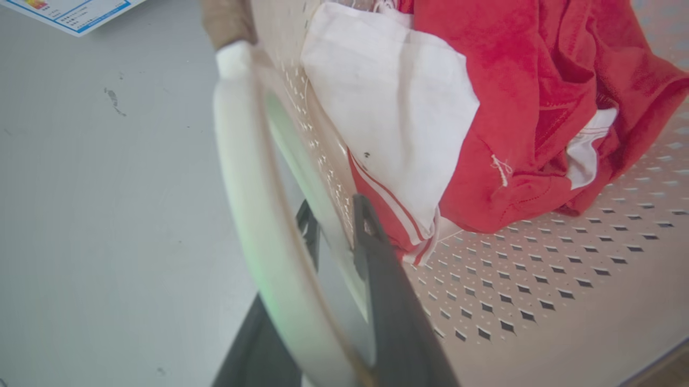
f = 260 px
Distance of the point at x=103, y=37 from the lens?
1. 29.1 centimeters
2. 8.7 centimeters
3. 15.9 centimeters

1

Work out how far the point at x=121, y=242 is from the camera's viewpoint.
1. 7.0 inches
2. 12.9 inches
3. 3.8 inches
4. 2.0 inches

2

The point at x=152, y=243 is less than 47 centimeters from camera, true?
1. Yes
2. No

1

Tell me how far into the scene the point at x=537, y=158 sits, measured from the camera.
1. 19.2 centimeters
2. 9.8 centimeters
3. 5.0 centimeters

1

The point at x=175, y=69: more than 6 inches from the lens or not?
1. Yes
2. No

1

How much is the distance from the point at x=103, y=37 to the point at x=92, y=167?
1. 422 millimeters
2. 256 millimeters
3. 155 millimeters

3

